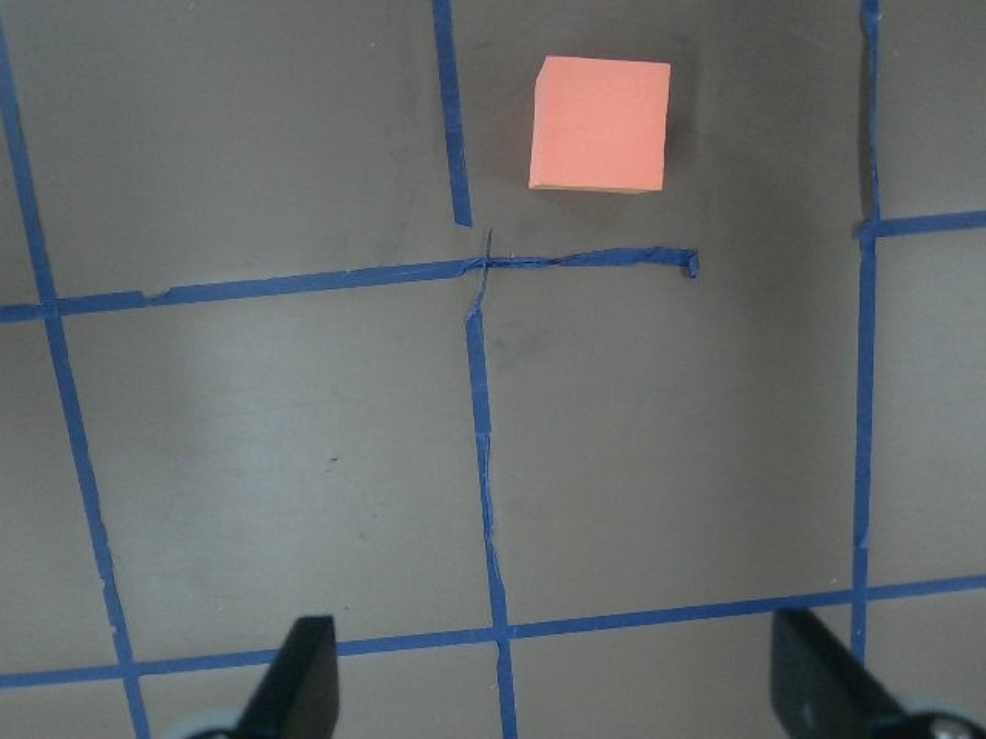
<question>Robot self-check: advance 10 centimeters in gripper direction; still short of the orange block @ x=601, y=108? Write 1 for yes and 0 for no.</question>
<answer>1</answer>
<question>Should the end effector go left or right so it's aligned with the orange block @ x=601, y=108?</question>
<answer>right</answer>
<question>in the cam frame, jaws up or down toward the orange block @ x=601, y=108</question>
<answer>up</answer>
